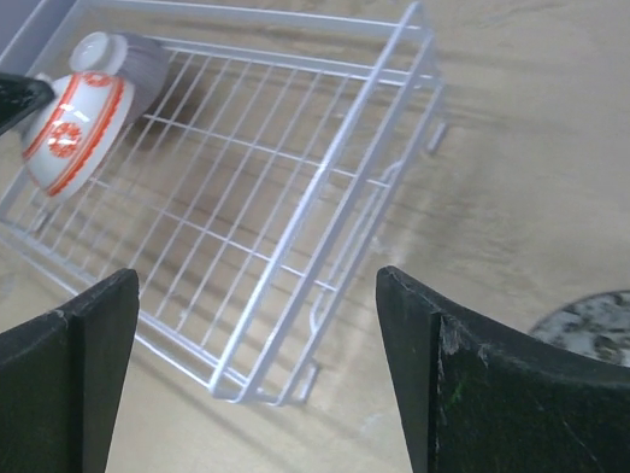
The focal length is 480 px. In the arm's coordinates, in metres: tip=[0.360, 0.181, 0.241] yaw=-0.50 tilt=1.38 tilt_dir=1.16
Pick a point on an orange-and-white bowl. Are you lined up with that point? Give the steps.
Orange-and-white bowl: pixel (68, 138)
Where the gripper would land if it went straight down: (395, 379)
Gap right in the picture ≈ -0.176 m
Gap up in the picture ≈ 0.152 m
Picture right, in the arm's axes = (cos(yaw), sin(yaw)) = (cos(-0.50), sin(-0.50)) = (0.878, -0.479)
Picture up, in the arm's axes = (-sin(yaw), cos(yaw)) = (0.479, 0.878)
Move = gap right × picture right + gap up × picture up = -0.176 × (0.878, -0.479) + 0.152 × (0.479, 0.878) = (-0.082, 0.218) m
Target = tip + move = (0.360, 0.181) + (-0.082, 0.218) = (0.278, 0.399) m
Distance to move = √((-0.082)² + 0.218²) = 0.233 m
Lined up (within 0.02 m)? 0.233 ≥ 0.02, so no
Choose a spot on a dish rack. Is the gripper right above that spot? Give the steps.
Dish rack: pixel (245, 196)
Where the gripper would land if it went straight down: (395, 379)
Gap right in the picture ≈ -0.118 m
Gap up in the picture ≈ 0.176 m
Picture right, in the arm's axes = (cos(yaw), sin(yaw)) = (cos(-0.50), sin(-0.50)) = (0.878, -0.479)
Picture up, in the arm's axes = (-sin(yaw), cos(yaw)) = (0.479, 0.878)
Move = gap right × picture right + gap up × picture up = -0.118 × (0.878, -0.479) + 0.176 × (0.479, 0.878) = (-0.019, 0.211) m
Target = tip + move = (0.360, 0.181) + (-0.019, 0.211) = (0.341, 0.392) m
Distance to move = √((-0.019)² + 0.211²) = 0.212 m
Lined up (within 0.02 m)? 0.212 ≥ 0.02, so no
